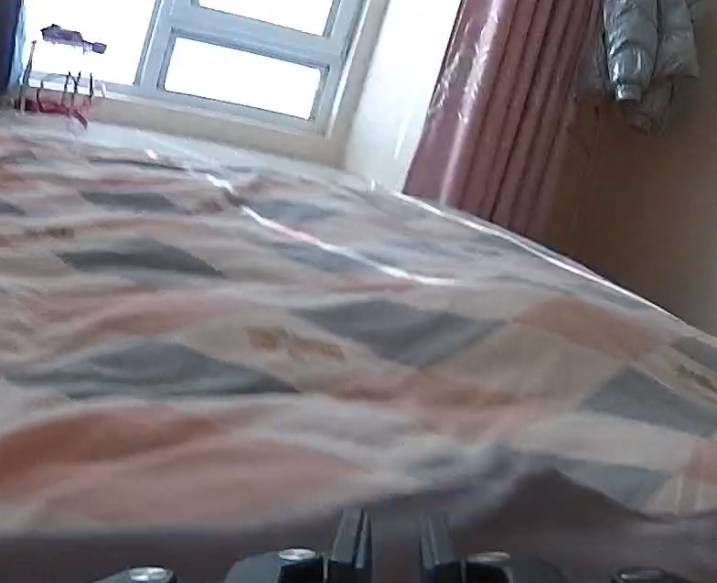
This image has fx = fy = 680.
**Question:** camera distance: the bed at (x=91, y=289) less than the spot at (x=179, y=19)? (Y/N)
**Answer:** Y

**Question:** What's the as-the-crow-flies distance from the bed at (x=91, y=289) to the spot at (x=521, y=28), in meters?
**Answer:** 1.86

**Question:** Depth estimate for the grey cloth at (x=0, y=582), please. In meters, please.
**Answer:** 0.20

